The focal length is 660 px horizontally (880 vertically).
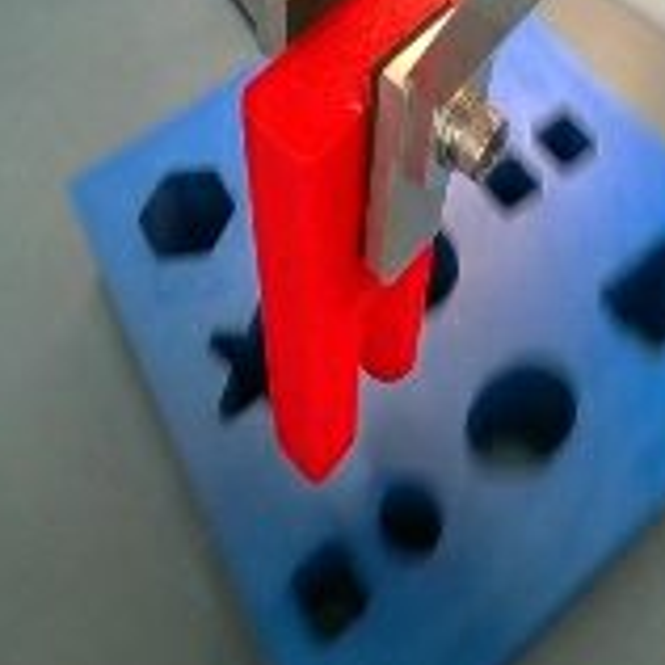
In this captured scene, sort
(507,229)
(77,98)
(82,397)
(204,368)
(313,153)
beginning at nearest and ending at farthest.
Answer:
(313,153), (204,368), (507,229), (82,397), (77,98)

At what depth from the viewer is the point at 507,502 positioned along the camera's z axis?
228 mm

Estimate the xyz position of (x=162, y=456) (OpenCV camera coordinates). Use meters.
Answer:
(-0.076, 0.042, 0.293)

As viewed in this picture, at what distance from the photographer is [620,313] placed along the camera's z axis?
287 millimetres

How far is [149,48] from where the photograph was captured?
40.8cm

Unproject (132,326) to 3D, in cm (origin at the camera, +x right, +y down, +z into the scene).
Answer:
(-8.1, -0.2, 26.4)

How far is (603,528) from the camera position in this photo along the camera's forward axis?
22.3 centimetres

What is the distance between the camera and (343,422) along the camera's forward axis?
0.180 m

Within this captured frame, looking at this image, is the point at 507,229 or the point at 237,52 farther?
the point at 237,52

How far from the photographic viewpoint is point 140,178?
296 mm

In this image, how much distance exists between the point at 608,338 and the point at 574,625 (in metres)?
0.084

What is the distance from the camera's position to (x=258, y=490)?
23.3 cm

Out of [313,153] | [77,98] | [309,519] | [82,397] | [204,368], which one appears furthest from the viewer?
[77,98]

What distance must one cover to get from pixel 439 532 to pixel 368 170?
13.7cm

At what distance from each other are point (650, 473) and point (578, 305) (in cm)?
5.5

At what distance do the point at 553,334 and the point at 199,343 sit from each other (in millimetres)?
137

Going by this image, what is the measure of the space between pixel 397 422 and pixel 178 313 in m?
0.094

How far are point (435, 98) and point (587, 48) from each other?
1.061 feet

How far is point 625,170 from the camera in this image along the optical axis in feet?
0.940

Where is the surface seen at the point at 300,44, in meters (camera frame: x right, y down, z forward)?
(-0.006, -0.042, 0.126)

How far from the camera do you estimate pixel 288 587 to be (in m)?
0.220

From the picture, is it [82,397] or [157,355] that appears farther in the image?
[82,397]

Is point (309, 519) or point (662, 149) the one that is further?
point (662, 149)
